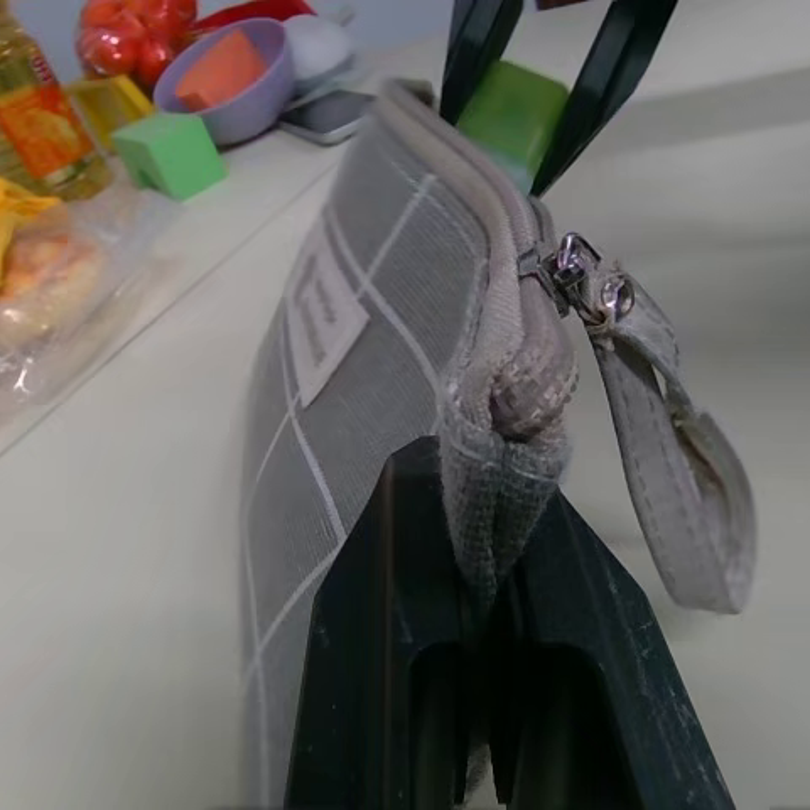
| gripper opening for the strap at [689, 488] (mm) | 16 |
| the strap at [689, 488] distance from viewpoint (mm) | 108 |
